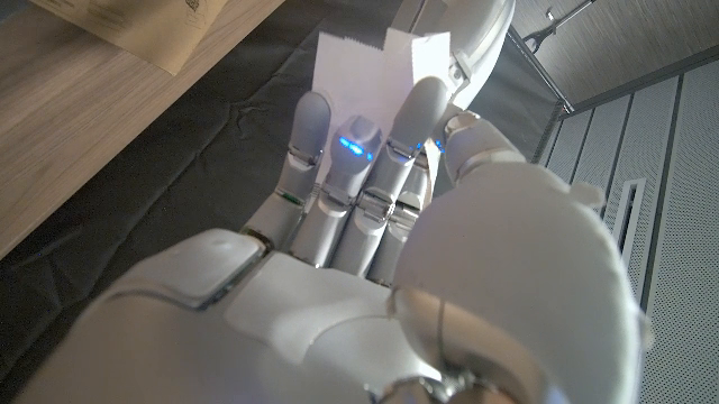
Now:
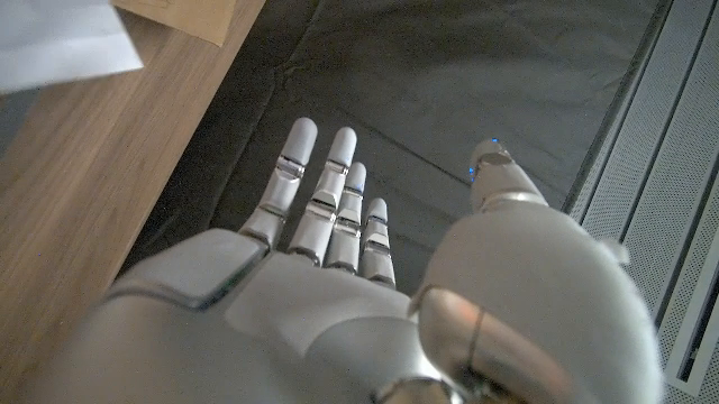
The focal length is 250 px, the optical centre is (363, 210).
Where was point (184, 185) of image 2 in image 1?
[96, 201]
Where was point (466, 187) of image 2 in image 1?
hidden
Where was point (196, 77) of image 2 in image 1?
[140, 95]
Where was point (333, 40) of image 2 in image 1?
[293, 94]
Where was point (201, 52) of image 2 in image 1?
[153, 74]
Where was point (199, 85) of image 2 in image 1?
[142, 103]
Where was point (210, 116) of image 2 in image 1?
[149, 134]
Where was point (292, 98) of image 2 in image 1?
[244, 135]
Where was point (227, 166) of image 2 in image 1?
[156, 189]
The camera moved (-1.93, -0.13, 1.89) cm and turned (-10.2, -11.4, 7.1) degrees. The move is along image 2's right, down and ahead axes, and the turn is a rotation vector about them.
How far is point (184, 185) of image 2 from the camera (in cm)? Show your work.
Match in image 1: (96, 201)
Lens distortion: small
Corrected for the turn = (96, 201) rotated by (10.2, 11.4, -7.1) degrees = (181, 186)
Parallax in x = 181 - 184 = -3 px, too small to triangulate
Depth: about 47.1 cm
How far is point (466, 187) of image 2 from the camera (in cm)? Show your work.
Match in image 1: hidden, so can't triangulate
Depth: about 59.5 cm
